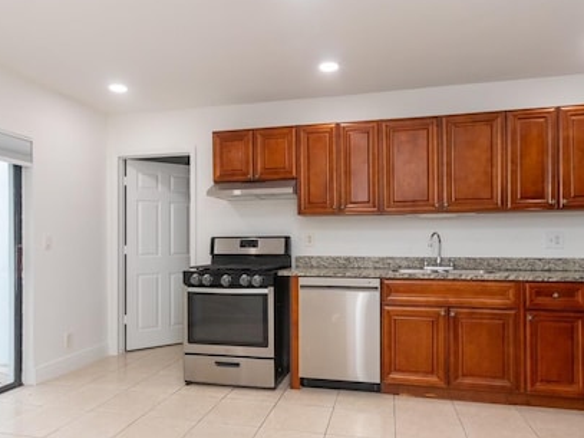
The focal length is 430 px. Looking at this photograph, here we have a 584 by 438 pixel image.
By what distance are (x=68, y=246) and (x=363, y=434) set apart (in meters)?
2.95

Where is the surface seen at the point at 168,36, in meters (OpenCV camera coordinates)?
(-0.77, -1.13, 2.73)

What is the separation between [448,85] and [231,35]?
1914 millimetres

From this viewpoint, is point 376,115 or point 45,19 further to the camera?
point 376,115

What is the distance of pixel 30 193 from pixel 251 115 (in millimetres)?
1983

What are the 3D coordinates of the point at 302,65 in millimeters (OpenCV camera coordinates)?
(71, -1111, 3192)

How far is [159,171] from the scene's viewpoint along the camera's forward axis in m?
4.68

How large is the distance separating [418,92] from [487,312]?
189 centimetres

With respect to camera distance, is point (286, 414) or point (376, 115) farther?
point (376, 115)

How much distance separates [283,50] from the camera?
116 inches

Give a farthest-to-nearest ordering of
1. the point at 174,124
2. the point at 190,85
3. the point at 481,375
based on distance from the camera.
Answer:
1. the point at 174,124
2. the point at 190,85
3. the point at 481,375

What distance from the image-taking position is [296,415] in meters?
2.80

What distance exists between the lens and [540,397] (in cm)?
292

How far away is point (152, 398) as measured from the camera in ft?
10.1

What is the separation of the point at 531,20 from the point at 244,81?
1.99 meters

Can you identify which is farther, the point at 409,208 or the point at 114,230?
the point at 114,230

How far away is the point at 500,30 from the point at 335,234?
1.94 meters

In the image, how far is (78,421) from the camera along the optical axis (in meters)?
2.68

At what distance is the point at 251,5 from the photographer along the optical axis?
93.3 inches

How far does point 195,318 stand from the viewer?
3450 mm

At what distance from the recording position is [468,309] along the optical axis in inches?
119

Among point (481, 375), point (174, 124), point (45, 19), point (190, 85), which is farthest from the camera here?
point (174, 124)

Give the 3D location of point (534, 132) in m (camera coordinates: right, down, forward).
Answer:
(1.78, -0.63, 3.22)
